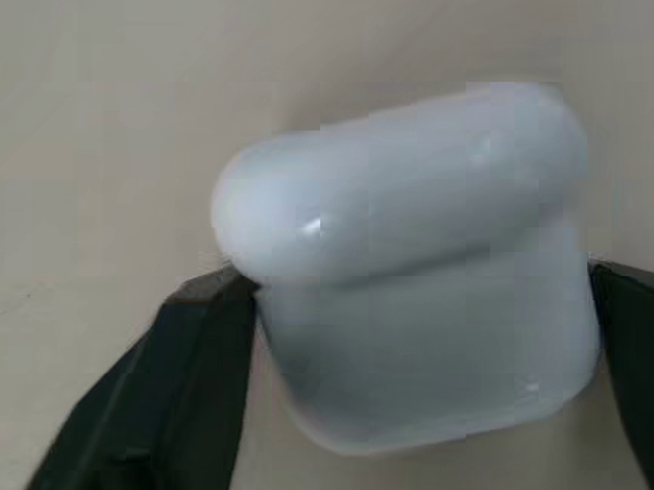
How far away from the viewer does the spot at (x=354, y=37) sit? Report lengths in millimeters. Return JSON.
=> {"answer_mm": 110}
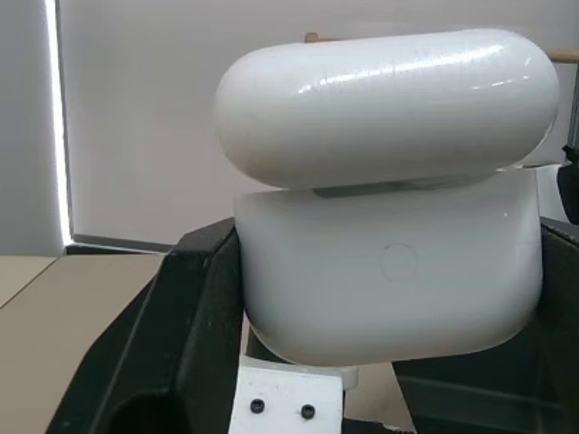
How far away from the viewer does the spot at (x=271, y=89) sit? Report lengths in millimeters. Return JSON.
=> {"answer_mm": 78}
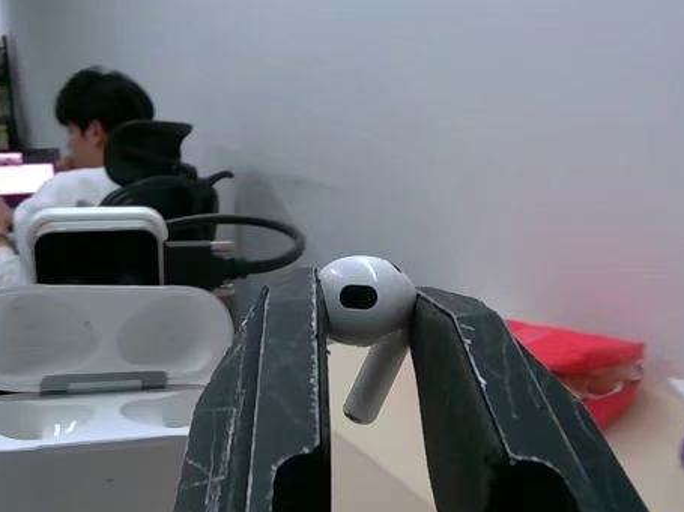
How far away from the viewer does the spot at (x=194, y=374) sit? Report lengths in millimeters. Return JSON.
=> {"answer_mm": 141}
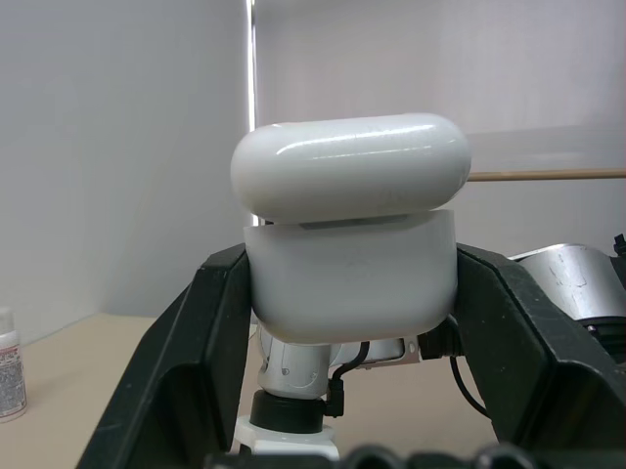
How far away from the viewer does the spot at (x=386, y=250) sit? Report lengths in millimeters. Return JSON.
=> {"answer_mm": 87}
